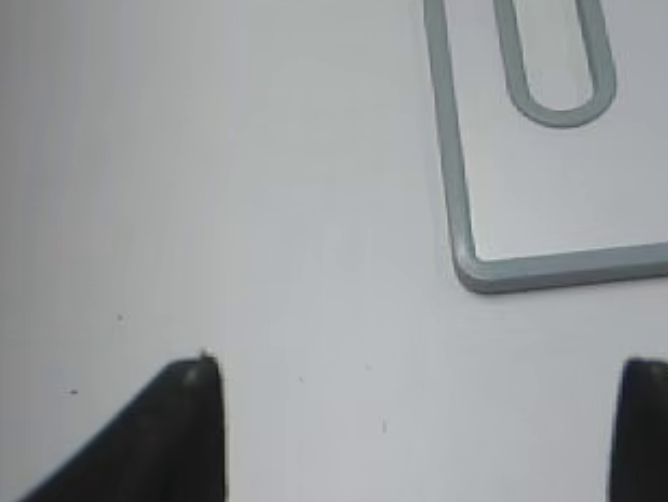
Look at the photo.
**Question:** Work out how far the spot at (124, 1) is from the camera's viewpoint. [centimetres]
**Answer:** I'd estimate 42.9 centimetres.

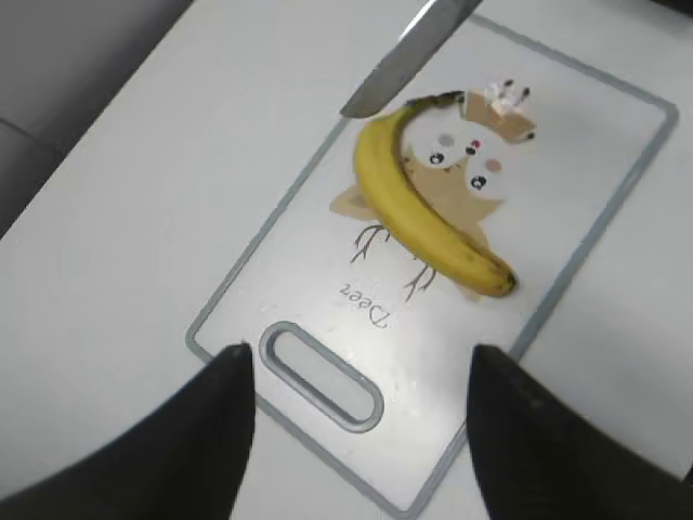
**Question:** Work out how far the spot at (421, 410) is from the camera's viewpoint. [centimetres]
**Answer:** I'd estimate 38.8 centimetres.

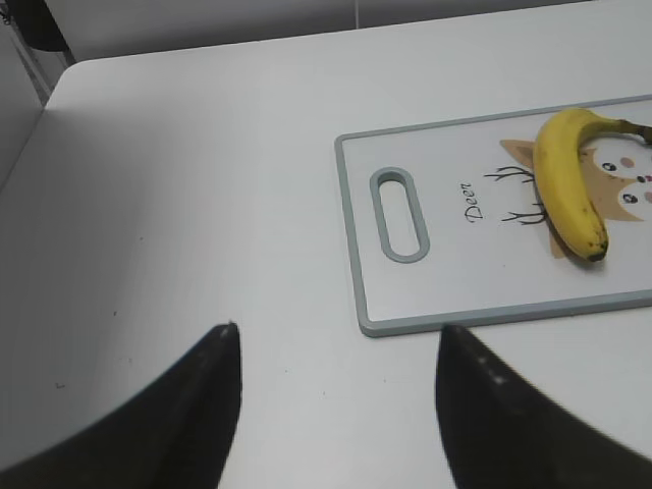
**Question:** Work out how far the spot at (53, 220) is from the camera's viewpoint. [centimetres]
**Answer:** I'd estimate 47.5 centimetres.

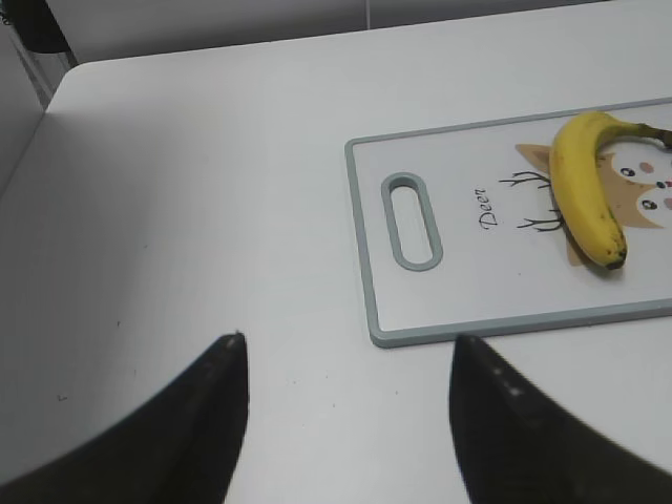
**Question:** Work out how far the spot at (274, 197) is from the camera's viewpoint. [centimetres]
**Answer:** I'd estimate 47.7 centimetres.

